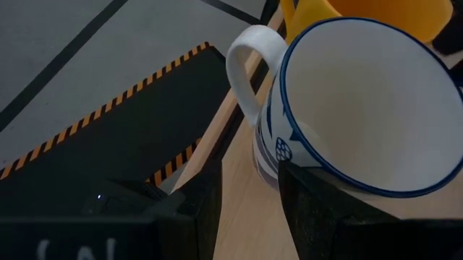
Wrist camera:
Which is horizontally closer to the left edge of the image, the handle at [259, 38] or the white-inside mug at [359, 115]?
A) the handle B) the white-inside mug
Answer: A) the handle
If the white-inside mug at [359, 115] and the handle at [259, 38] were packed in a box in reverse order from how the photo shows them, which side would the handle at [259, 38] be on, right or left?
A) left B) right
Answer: B) right
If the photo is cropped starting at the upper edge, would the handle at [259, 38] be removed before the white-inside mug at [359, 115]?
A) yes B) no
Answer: A) yes
